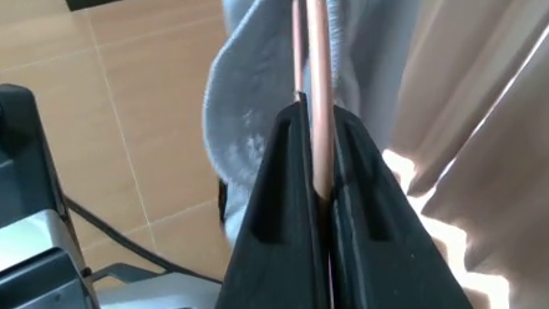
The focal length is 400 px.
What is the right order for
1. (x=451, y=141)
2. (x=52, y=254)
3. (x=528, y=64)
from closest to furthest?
(x=52, y=254) < (x=528, y=64) < (x=451, y=141)

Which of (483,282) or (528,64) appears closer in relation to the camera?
(528,64)

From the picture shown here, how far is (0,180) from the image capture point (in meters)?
0.461

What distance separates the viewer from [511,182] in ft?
2.828

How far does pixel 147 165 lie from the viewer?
4.340 feet

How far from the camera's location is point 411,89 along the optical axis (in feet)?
3.370

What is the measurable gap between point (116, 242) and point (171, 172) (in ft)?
0.858

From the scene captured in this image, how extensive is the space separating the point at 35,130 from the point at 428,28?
79.6 cm

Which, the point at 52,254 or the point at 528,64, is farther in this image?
the point at 528,64

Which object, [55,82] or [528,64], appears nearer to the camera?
[528,64]

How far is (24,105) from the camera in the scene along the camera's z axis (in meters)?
0.521

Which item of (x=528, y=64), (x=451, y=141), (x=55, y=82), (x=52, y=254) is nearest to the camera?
(x=52, y=254)

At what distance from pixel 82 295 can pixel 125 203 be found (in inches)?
33.65

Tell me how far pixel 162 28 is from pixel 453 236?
4.395ft

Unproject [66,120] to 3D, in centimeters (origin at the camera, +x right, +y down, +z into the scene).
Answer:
(-73.7, -12.3, 143.4)

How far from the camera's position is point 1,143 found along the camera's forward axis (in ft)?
1.589

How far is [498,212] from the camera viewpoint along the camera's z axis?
0.937 meters

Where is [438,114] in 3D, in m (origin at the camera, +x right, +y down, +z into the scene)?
(0.406, -0.100, 0.973)

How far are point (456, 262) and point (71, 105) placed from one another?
4.548 feet

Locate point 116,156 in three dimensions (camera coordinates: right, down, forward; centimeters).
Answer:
(-52.4, 0.5, 134.7)

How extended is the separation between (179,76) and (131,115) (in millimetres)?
230

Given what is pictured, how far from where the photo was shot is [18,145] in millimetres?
488

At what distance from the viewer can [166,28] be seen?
5.420ft
